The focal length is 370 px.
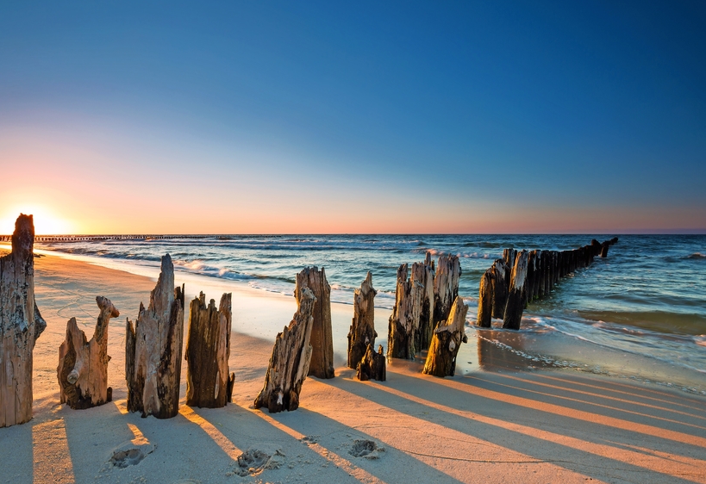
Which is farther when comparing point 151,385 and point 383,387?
point 383,387

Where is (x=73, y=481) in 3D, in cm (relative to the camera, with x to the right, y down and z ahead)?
(-175, 151, 228)

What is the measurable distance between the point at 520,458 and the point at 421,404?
1.31 metres

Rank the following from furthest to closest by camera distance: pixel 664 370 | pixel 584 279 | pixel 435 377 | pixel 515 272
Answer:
pixel 584 279, pixel 515 272, pixel 664 370, pixel 435 377

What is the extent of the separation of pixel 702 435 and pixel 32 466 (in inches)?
218

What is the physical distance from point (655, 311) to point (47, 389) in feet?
46.1

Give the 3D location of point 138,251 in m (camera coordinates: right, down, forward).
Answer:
(-20.59, 0.90, 34.98)

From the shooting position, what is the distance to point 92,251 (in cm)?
3419

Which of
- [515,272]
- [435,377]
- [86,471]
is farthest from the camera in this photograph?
[515,272]

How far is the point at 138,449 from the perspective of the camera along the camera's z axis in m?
2.61

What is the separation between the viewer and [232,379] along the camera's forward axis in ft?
12.1

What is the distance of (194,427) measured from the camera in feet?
9.85

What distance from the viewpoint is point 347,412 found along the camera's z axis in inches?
143

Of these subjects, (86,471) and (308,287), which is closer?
(86,471)

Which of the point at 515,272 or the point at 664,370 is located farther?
the point at 515,272

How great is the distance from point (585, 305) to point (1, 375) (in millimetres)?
14050

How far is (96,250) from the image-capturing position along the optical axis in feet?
115

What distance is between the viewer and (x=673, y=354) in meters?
7.15

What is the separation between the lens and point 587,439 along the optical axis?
127 inches

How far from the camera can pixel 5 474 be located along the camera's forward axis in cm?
232

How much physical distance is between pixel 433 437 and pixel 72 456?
8.71 ft

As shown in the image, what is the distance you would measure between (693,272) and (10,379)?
101 ft

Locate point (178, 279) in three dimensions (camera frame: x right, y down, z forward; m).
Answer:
(-7.18, 1.55, 15.01)
